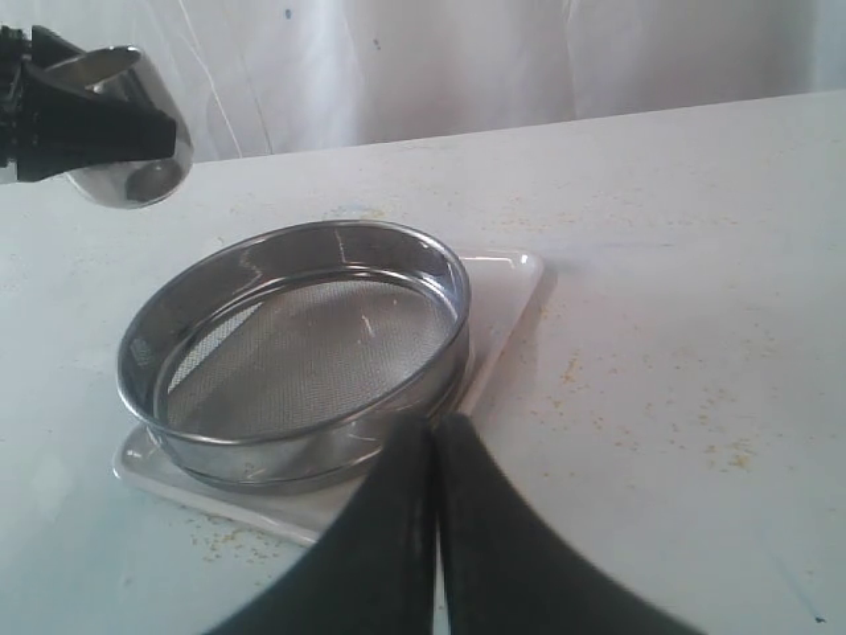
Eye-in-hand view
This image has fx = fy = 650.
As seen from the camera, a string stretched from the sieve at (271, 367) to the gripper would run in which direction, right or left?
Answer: right
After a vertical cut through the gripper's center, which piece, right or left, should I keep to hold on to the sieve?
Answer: left
